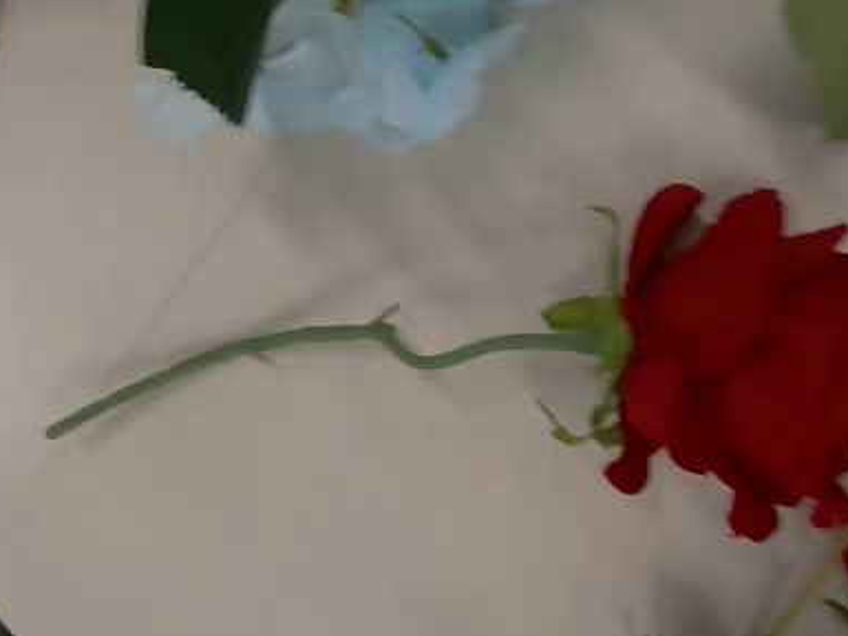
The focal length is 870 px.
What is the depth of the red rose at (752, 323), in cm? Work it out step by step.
Actual size ≈ 8.2 cm
Opposite edges: (734, 531), (764, 190)
Size in the image = sqrt((764 - 734)^2 + (531 - 190)^2) = 342 px
Distance = focal length * actual size / size in the image = 870 * 8.2 / 342 = 20.9 cm
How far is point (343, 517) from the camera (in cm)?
33.1
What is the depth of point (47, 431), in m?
0.35
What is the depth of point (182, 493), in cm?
36.1
